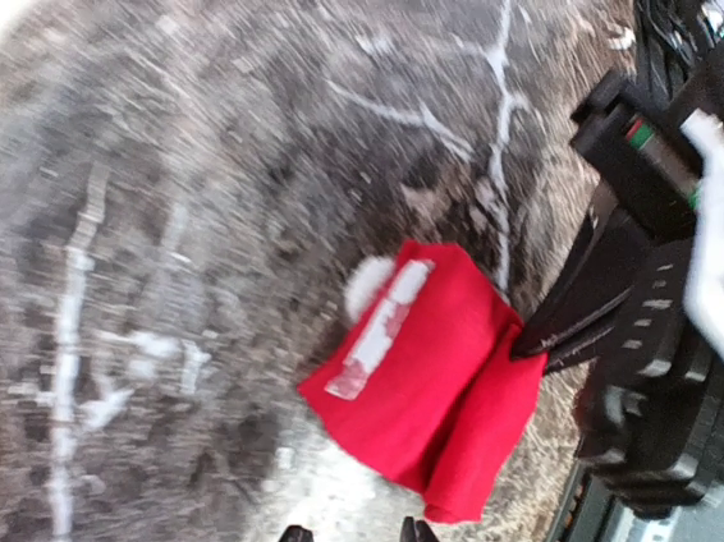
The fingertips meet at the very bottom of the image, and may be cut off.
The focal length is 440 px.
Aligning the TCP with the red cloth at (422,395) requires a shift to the right.
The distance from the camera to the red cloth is 6.0 inches.
